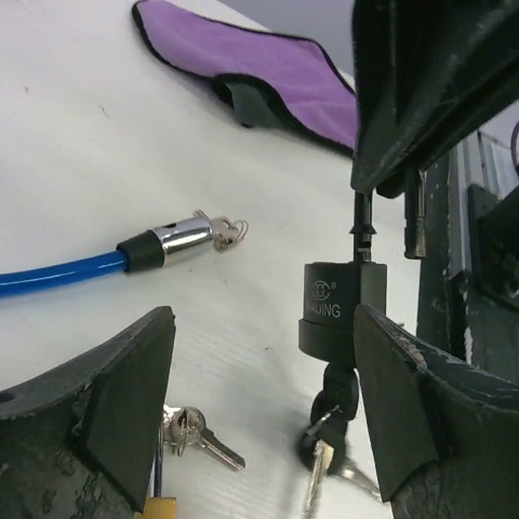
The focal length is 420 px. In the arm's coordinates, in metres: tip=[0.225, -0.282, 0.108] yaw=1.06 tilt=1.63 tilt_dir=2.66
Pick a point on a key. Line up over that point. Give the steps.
Key: at (187, 427)
Where the gripper would land: (199, 420)
Error right in the image: about -0.006 m
Error up in the image: about -0.004 m
Image right, in the arm's axes = (cos(yaw), sin(yaw)) = (cos(1.06), sin(1.06)) = (0.489, 0.872)
Image up, in the arm's axes = (-sin(yaw), cos(yaw)) = (-0.872, 0.489)
Move = error right * image right + error up * image up = -0.006 * (0.489, 0.872) + (-0.004) * (-0.872, 0.489) = (0.001, -0.007) m
Goal = tip + move = (0.225, -0.282) + (0.001, -0.007) = (0.226, -0.289) m
Distance to move = sqrt(0.001^2 + (-0.007)^2) = 0.007 m
Already lined up (within 0.02 m)? 0.007 < 0.02, so yes
